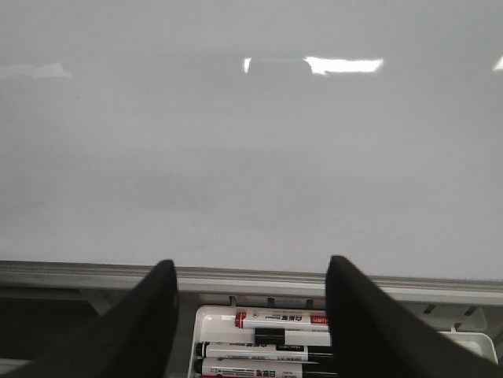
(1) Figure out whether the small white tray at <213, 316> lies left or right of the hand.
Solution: Left, judging by the image.
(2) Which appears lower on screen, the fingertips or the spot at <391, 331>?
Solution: In the shot, the spot at <391, 331> appears lower than the fingertips.
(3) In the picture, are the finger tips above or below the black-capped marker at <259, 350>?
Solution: The finger tips appear above the black-capped marker at <259, 350> in the picture.
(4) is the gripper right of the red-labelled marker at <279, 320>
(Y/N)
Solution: N
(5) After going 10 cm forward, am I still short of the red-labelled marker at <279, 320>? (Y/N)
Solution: Y
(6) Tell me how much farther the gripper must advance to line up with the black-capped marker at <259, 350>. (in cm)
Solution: About 20.8 cm.
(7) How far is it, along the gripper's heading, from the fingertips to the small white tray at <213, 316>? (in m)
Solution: 0.240 m ahead.
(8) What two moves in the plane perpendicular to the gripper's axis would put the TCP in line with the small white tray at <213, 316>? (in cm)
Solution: Shift 4.1 cm left and 21.1 cm down.
